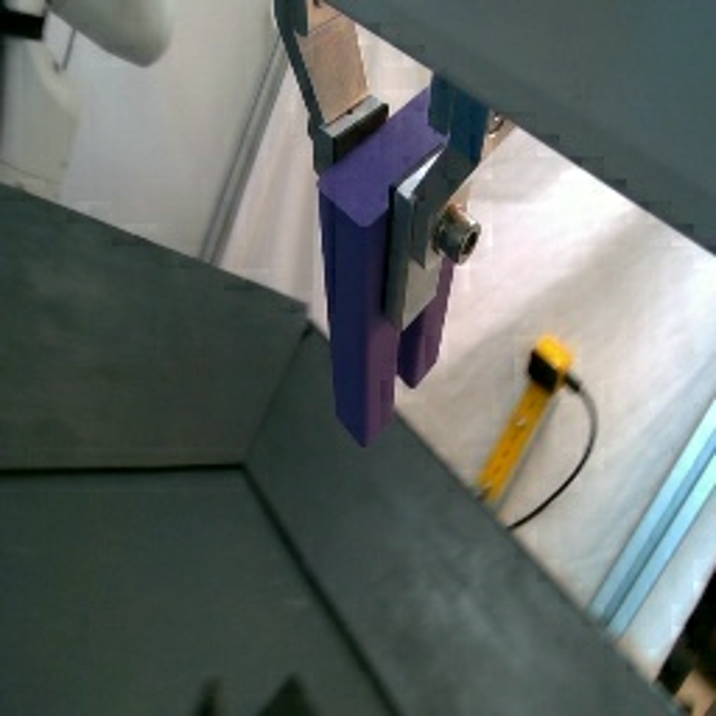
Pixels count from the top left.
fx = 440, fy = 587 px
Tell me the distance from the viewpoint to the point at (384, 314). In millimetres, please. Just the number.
130

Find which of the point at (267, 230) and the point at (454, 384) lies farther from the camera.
point at (267, 230)

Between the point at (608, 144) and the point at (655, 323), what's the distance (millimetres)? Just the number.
590

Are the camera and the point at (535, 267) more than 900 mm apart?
no

